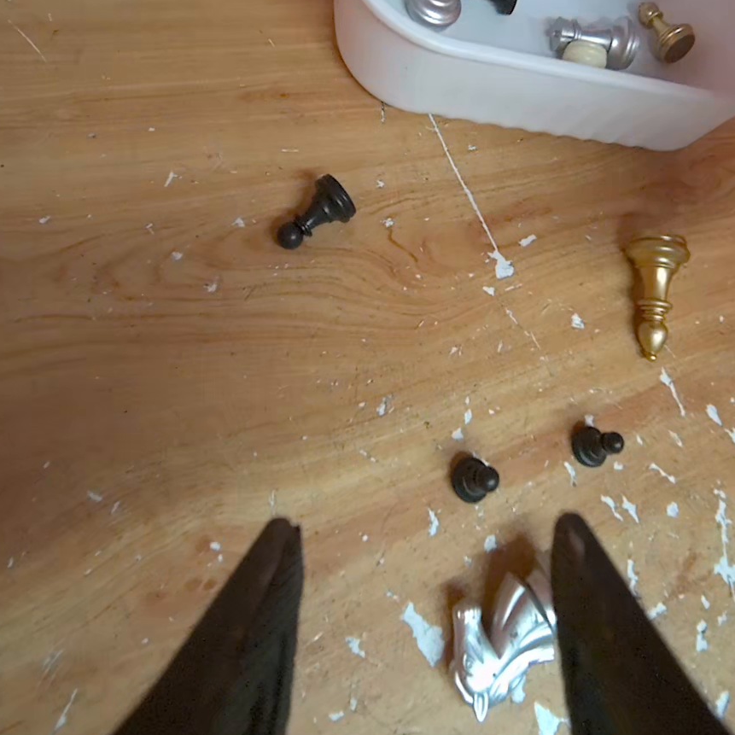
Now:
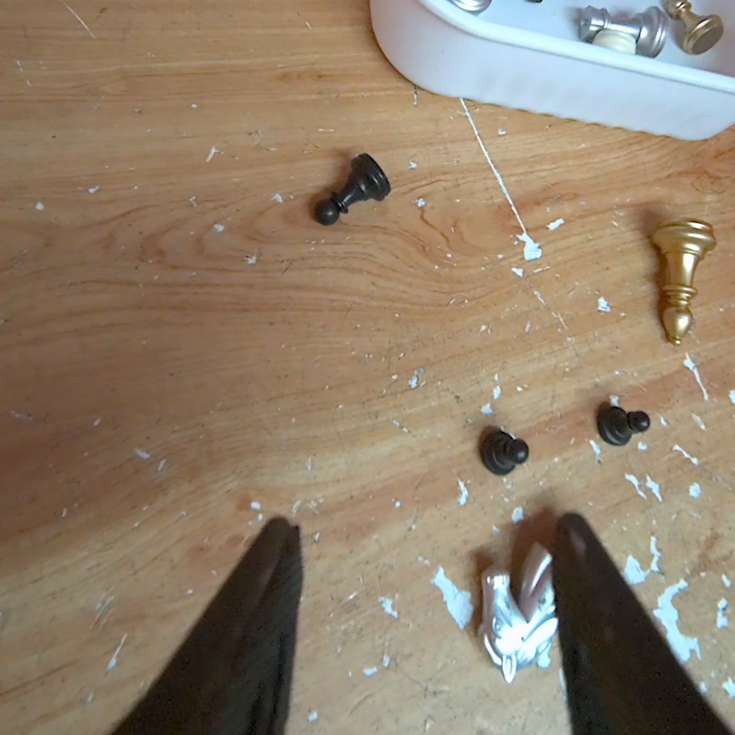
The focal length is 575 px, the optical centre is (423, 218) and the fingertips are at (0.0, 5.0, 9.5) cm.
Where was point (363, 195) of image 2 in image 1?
[327, 218]
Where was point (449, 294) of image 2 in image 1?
[418, 317]
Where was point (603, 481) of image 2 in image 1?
[579, 505]
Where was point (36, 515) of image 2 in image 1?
out of view
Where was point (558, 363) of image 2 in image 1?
[531, 383]
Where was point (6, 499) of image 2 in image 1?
out of view
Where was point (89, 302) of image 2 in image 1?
[39, 338]
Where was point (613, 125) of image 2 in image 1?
[585, 137]
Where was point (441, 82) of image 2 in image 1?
[408, 99]
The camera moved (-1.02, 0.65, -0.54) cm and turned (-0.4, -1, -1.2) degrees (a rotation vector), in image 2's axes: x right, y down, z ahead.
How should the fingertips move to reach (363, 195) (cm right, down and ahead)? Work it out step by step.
Same point in image 1: (327, 218)
Lens distortion: small
Without the rotation = (327, 218) rotated by (0.4, 1, 1.2) degrees = (337, 212)
Disparity in x = 337 - 363 = -26 px
Pixels from centre = 337 - 423 = -86 px
Depth = (focal length × move right - pixels from centre × move ahead) / disparity = (575 × (-1.02) - (-86) × (-0.54)) / (-26) = (-586.5 - 46.44) / (-26) = -632.94 / (-26) = 24.3 cm
Right of the camera = (x - centre x) × depth / focal length = (363 - 423) × 24.3 / 575 = -2.5 cm
Down from the camera = (y - centre y) × depth / focal length = (195 - 218) × 24.3 / 575 = -1.0 cm
Offset = (right, down, depth) - fingertips = (-2.5, -1.0, 24.3) - (0.0, 5.0, 9.5) = (-2.5, -6.0, 14.8) cm
Between the fingers? no
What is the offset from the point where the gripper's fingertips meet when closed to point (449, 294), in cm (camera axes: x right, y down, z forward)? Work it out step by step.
Same point in image 1: (418, 317)
Lens distortion: small
Without the rotation = (418, 317) rotated by (0.4, 1, 1.2) degrees = (426, 313)
Disparity in x = 426 - 449 = -23 px
Pixels from centre = 426 - 423 = 3 px
Depth = (focal length × move right - pixels from centre × move ahead) / disparity = (575 × (-1.02) - 3 × (-0.54)) / (-23) = (-586.5 - (-1.62)) / (-23) = -584.88 / (-23) = 25.4 cm
Right of the camera ≈ 1.2 cm
Down from the camera ≈ 3.2 cm
Offset = (right, down, depth) - fingertips = (1.2, 3.2, 25.4) - (0.0, 5.0, 9.5) = (1.2, -1.8, 15.9) cm
Between the fingers? no
